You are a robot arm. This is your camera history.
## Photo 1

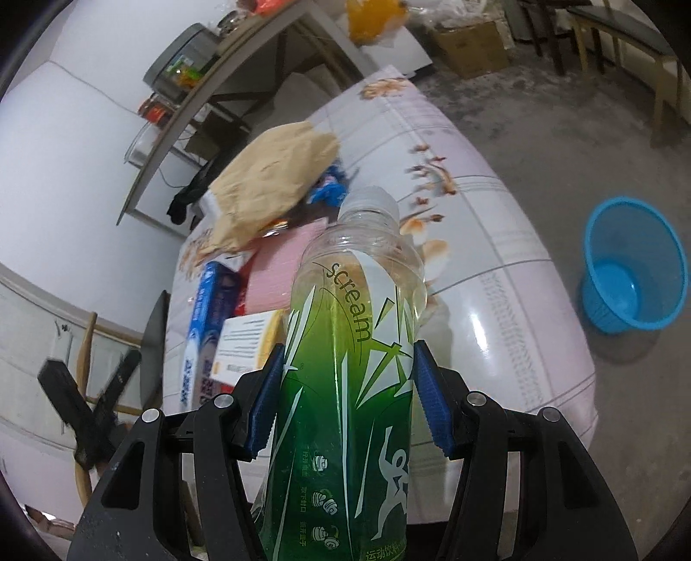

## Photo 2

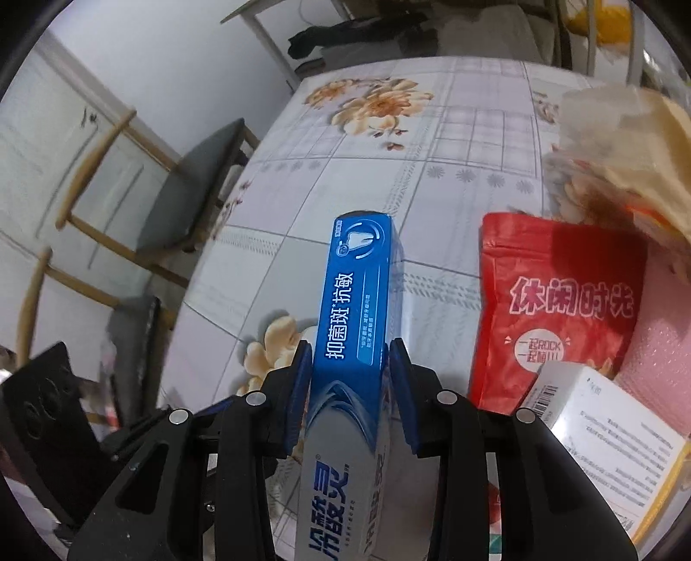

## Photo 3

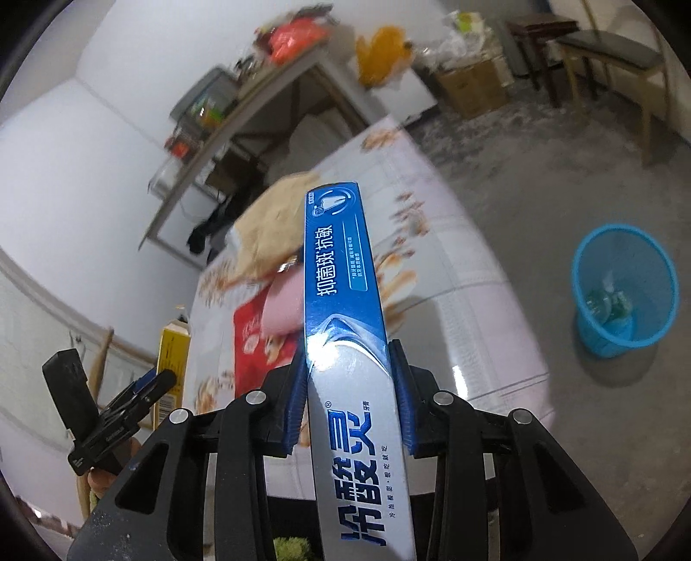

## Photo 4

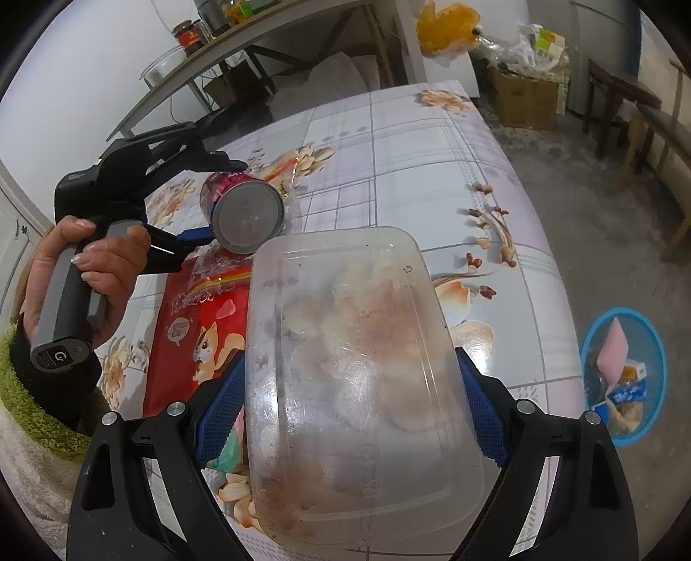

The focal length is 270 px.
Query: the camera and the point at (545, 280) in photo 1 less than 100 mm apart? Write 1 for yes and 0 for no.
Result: 0
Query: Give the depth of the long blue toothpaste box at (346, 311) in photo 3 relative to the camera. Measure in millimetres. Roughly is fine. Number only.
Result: 111
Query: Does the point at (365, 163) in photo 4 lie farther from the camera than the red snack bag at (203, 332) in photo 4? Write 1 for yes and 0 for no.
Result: 1
